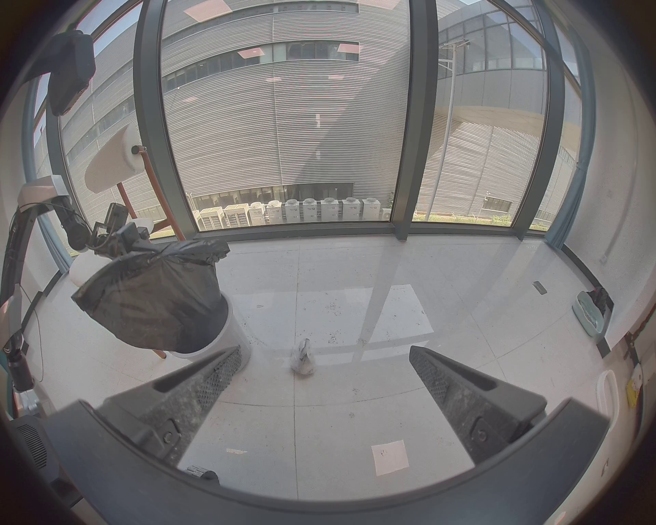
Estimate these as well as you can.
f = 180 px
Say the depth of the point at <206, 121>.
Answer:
Somewhere near 636 mm.
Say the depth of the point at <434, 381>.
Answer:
Somewhere near 65 mm.
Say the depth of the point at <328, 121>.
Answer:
Somewhere near 727 mm.
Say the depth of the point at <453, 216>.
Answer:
Somewhere near 1073 mm.
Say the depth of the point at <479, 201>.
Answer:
Somewhere near 993 mm.
